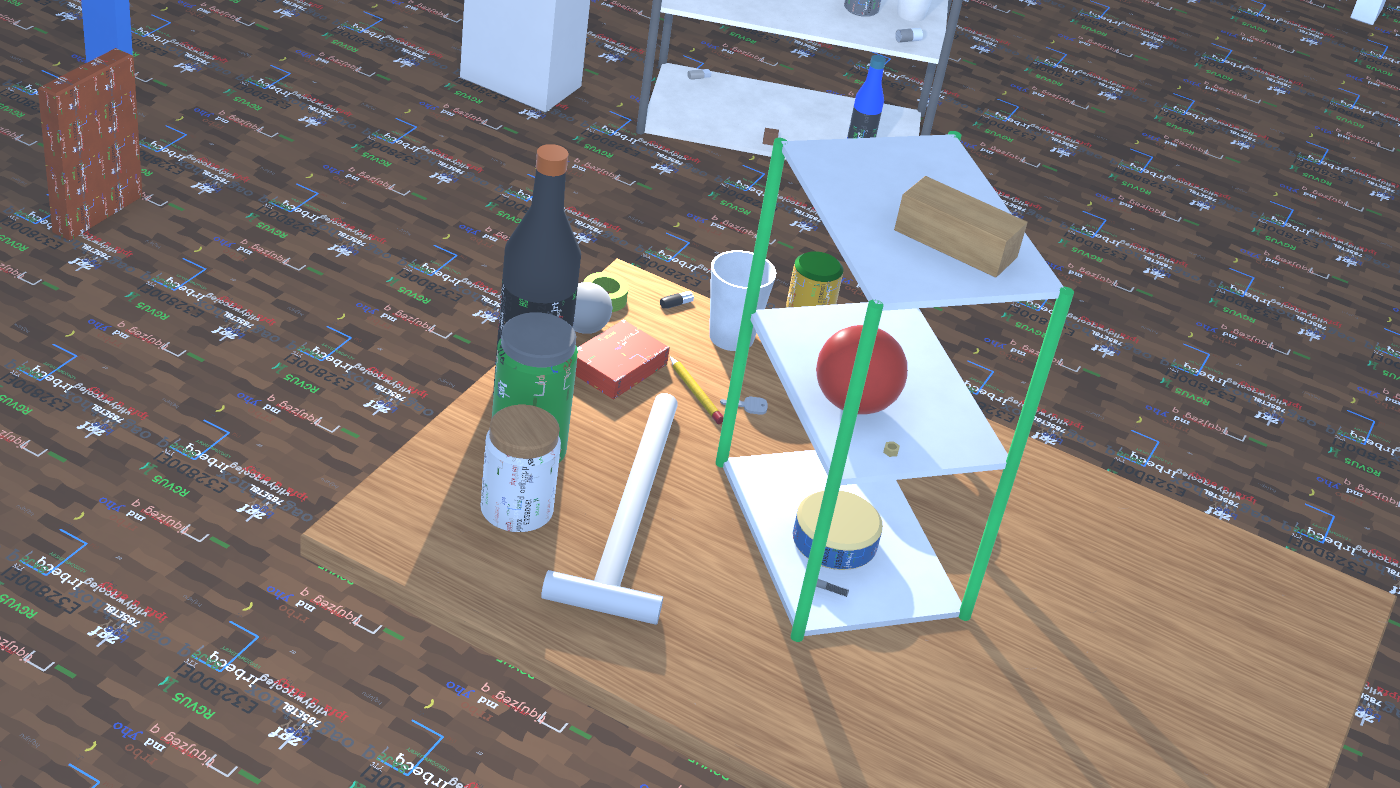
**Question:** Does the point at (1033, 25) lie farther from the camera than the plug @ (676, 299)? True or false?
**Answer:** true

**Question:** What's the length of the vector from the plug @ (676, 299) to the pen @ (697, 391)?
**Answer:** about 0.16 m

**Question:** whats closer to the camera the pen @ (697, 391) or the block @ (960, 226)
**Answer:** the block

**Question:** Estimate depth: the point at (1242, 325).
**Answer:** about 3.68 m

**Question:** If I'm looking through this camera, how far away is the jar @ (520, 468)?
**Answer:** about 1.74 m

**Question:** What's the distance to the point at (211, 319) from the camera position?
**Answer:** about 3.26 m

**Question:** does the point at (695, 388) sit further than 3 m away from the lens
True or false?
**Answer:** false

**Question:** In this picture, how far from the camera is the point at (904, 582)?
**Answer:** about 1.81 m

